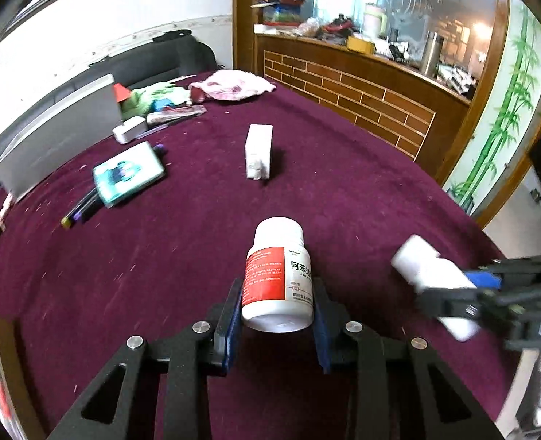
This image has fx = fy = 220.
**Camera distance of the brick-fronted counter @ (347,88)?**
73.9 cm.

**Figure out whether the white plug charger @ (259,156) or the small white adapter @ (130,130) is nearer the camera.**
The white plug charger.

**What's the z-distance of the red label @ (278,277) from the camera?**
9.9 cm.

**Depth-wise, how much farther is the teal box @ (128,173) than pixel (125,268)?**
4.3 cm.

**Looking at this photo, what's the depth of the white bottle @ (431,274)?**
11.4 cm.

**I want to know how far the maroon tablecloth @ (201,244) is from the camera.**
18.5 cm.

**Estimate the camera's range to pixel (389,133).**
73.0 cm.

**If I'm looking through this camera, how far away is pixel (178,210)?**
20.8 cm.

